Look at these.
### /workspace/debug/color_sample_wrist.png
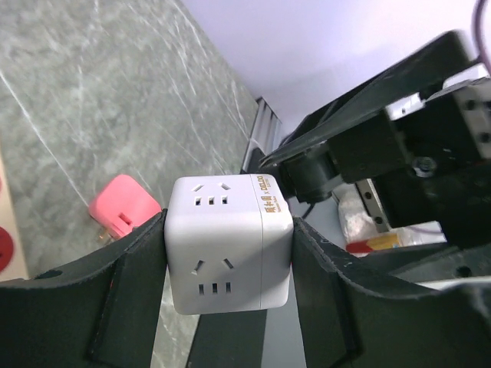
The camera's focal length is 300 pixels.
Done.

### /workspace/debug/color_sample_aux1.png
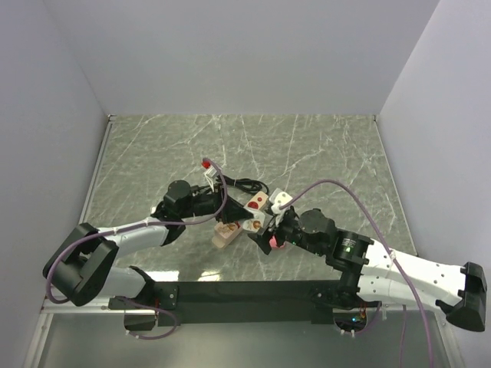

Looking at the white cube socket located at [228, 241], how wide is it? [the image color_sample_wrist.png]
About 55 millimeters
